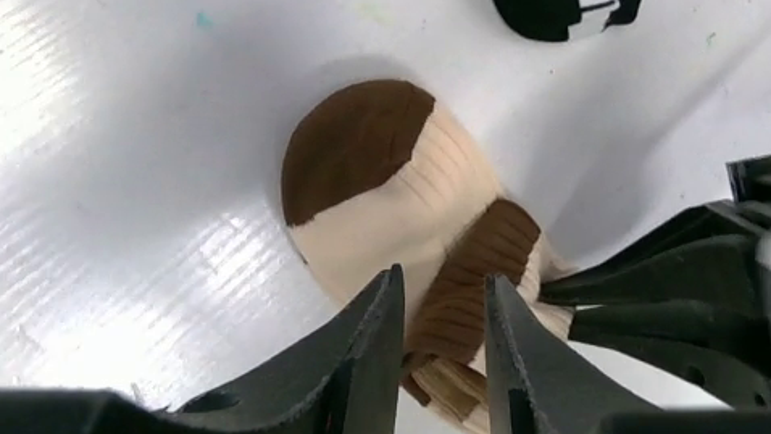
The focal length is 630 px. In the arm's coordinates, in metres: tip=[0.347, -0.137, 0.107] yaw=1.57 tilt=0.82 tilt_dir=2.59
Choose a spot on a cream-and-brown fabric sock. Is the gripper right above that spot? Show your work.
Cream-and-brown fabric sock: pixel (386, 181)
Spot straight below the gripper: (334, 214)
Gap right in the image: about 0.019 m
Gap up in the image: about 0.010 m
Image right, in the arm's axes = (cos(yaw), sin(yaw)) = (cos(1.57), sin(1.57)) = (0.001, 1.000)
Image up, in the arm's axes = (-sin(yaw), cos(yaw)) = (-1.000, 0.001)
Move = gap right * image right + gap up * image up = 0.019 * (0.001, 1.000) + 0.010 * (-1.000, 0.001) = (-0.010, 0.019) m
Goal = tip + move = (0.347, -0.137) + (-0.010, 0.019) = (0.337, -0.118) m
Distance to move = sqrt((-0.010)^2 + 0.019^2) = 0.021 m
Lined up (within 0.02 m)? 0.021 >= 0.02, so no
